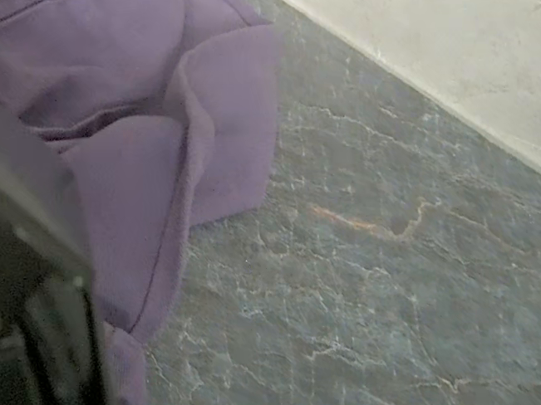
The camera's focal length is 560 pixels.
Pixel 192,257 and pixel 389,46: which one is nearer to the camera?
Pixel 192,257 is in front.

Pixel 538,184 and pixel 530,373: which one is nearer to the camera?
Pixel 530,373 is in front.

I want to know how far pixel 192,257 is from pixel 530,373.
About 25.9 cm, straight-line.

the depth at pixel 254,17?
44.3 cm.

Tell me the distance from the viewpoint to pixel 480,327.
The camera is 48.9 cm from pixel 480,327.

